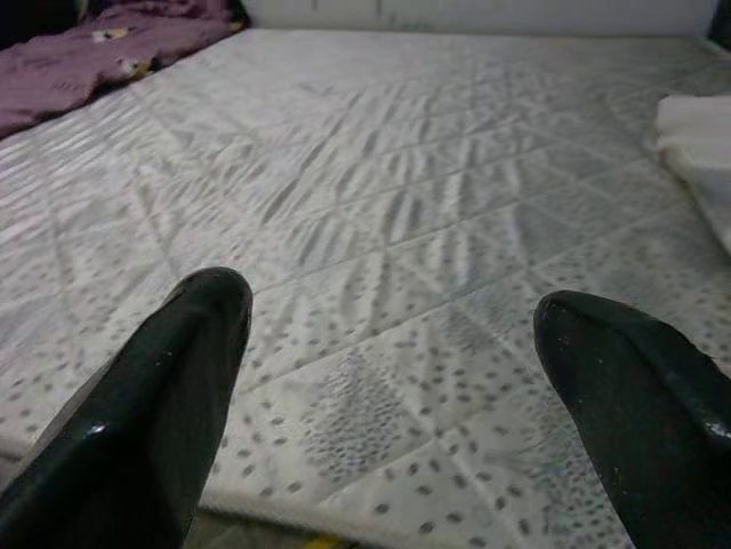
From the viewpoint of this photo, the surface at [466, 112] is 790 mm away.
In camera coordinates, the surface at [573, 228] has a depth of 505 mm.
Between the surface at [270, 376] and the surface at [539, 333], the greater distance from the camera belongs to the surface at [270, 376].
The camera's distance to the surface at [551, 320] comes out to 96 mm.
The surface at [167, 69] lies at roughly 1049 mm from the camera.
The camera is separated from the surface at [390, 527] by 261 mm.
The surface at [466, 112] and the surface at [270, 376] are 615 mm apart.
